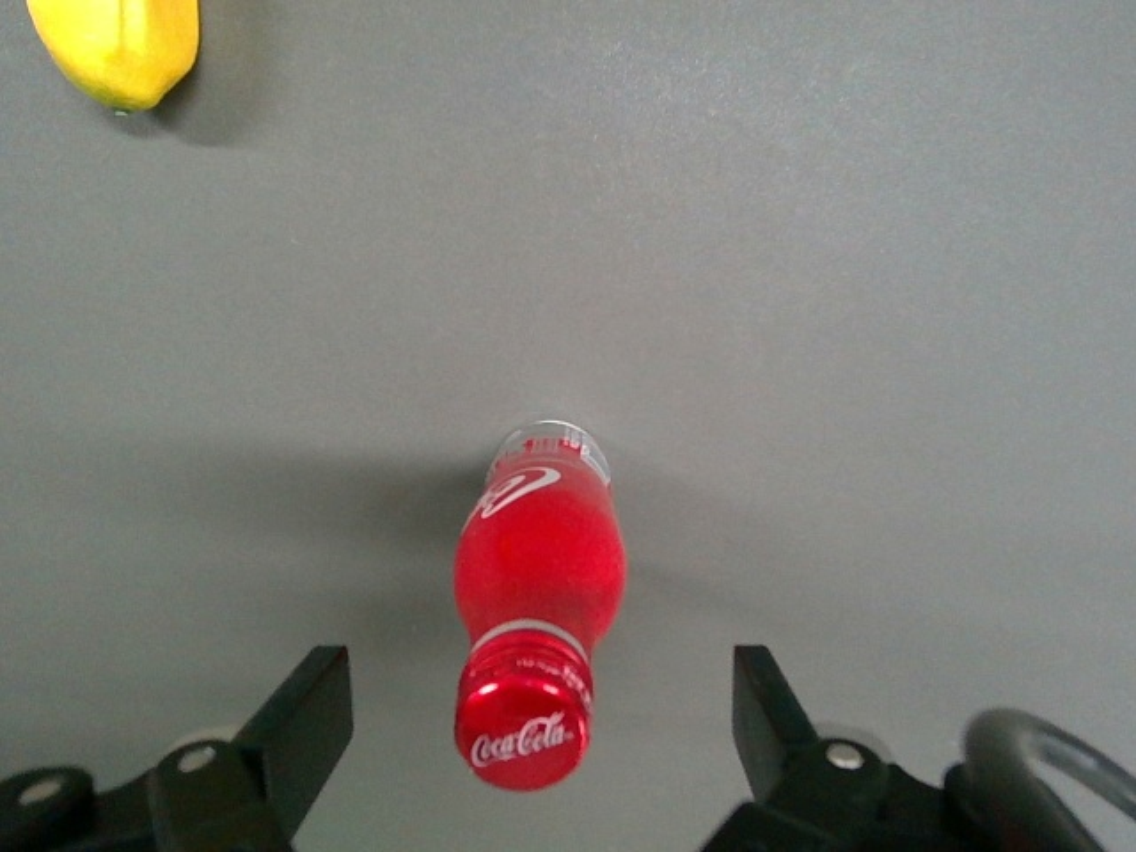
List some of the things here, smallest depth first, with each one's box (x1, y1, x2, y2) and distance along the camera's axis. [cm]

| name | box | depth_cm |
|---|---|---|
| red coca-cola bottle | [454, 421, 627, 790] | 16.3 |
| yellow lemon | [27, 0, 199, 110] | 23.6 |

